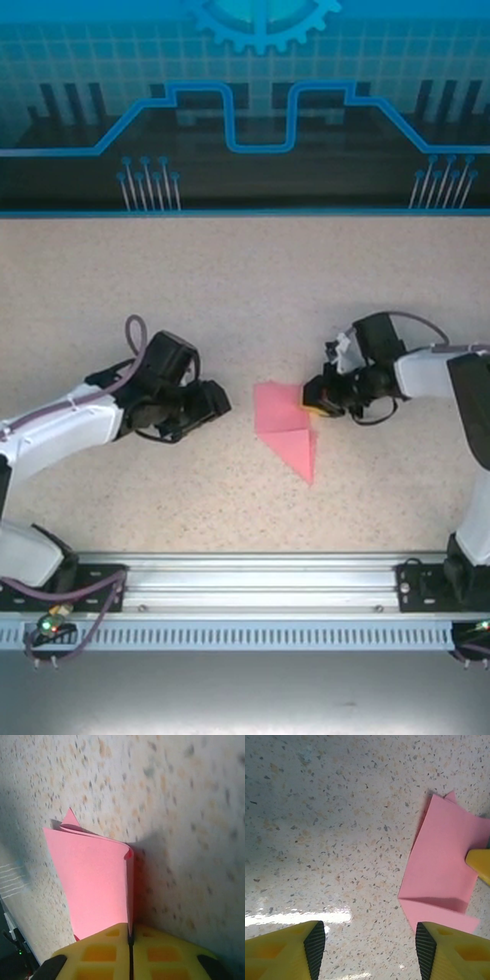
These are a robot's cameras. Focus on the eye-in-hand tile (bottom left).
Query: Camera distance of the spot at (12, 778)?
Result: 178 millimeters
Query: Looking at this photo, what's the depth of the sheet at (97, 883)?
Result: 109 millimeters
Query: Pick the nearer of the spot at (17, 873) and the spot at (136, 829).
Result: the spot at (136, 829)
Query: does the camera sit more than 110 millimeters from the spot at (208, 924)
Answer yes or no.
Result: no
